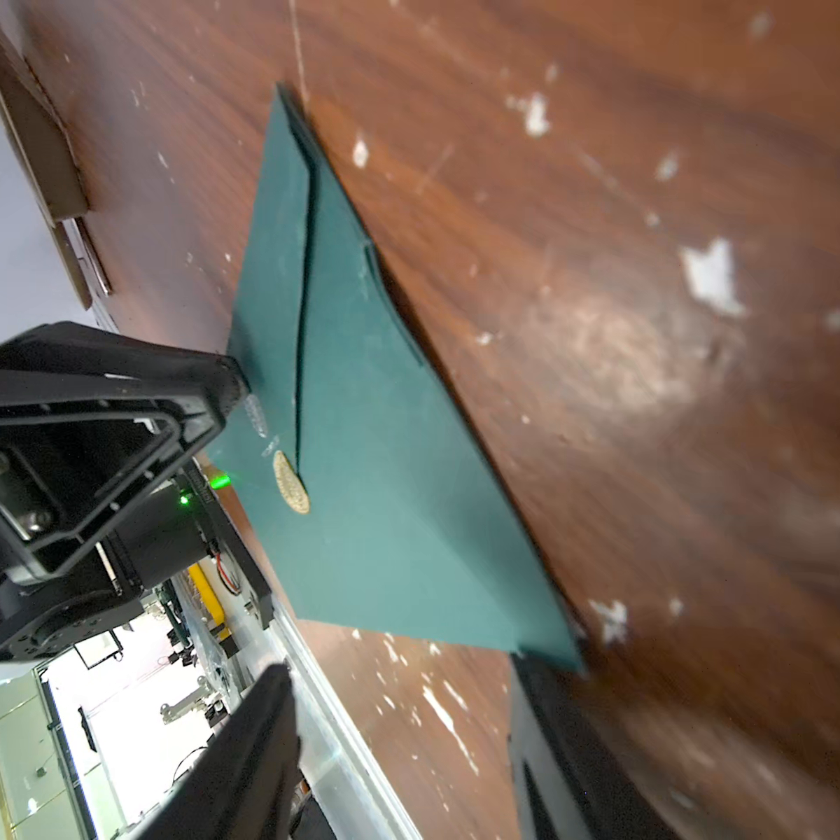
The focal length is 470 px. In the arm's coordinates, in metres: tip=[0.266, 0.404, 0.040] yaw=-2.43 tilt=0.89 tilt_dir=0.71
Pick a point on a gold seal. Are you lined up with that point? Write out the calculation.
Gold seal: pixel (292, 483)
Going straight down, the gripper lands at: (467, 620)
Offset right in the picture ≈ -0.084 m
Offset up in the picture ≈ -0.008 m (measured in the arm's xy plane; from this camera angle, the point appears above the landing spot)
Picture right, in the arm's axes = (cos(yaw), sin(yaw)) = (cos(-2.43), sin(-2.43)) = (-0.757, -0.653)
Picture up, in the arm's axes = (-sin(yaw), cos(yaw)) = (0.653, -0.757)
Move = offset right · picture right + offset up · picture up = -0.084 · (-0.757, -0.653) + (-0.008) · (0.653, -0.757) = (0.058, 0.061) m
Target = tip + move = (0.266, 0.404) + (0.058, 0.061) = (0.324, 0.465) m
Distance to move = √(0.058² + 0.061²) = 0.084 m
Lined up (within 0.02 m)? 0.084 ≥ 0.02, so no
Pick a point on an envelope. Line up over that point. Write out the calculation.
Envelope: pixel (369, 437)
Going straight down, the gripper lands at: (467, 620)
Offset right in the picture ≈ -0.034 m
Offset up in the picture ≈ 0.032 m
Picture right, in the arm's axes = (cos(yaw), sin(yaw)) = (cos(-2.43), sin(-2.43)) = (-0.757, -0.653)
Picture up, in the arm's axes = (-sin(yaw), cos(yaw)) = (0.653, -0.757)
Move = offset right · picture right + offset up · picture up = -0.034 · (-0.757, -0.653) + 0.032 · (0.653, -0.757) = (0.047, -0.002) m
Target = tip + move = (0.266, 0.404) + (0.047, -0.002) = (0.313, 0.402) m
Distance to move = √(0.047² + (-0.002)²) = 0.047 m
Already lined up (within 0.02 m)? 0.047 ≥ 0.02, so no
